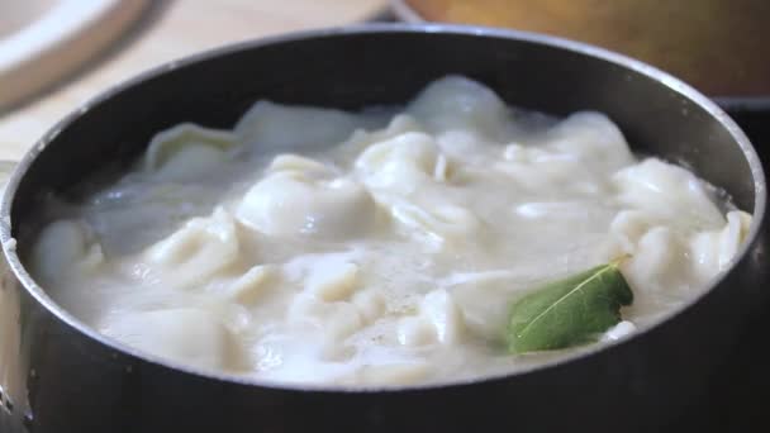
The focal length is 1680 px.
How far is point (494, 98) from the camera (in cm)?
58.6
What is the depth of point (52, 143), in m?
0.497
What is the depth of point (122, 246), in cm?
50.9
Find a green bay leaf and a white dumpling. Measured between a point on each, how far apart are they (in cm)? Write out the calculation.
Green bay leaf: pixel (568, 310), depth ≈ 44.5 cm
White dumpling: pixel (179, 337), depth ≈ 44.0 cm
Offset across the image ≈ 10.2 cm
Depth offset = 44.5 - 44.0 = 0.5 cm
Total distance = √(offset across the image² + depth offset²) = √(10.2² + 0.5²) = 10.2 cm
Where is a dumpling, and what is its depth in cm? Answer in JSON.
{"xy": [308, 205], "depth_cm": 51.1}
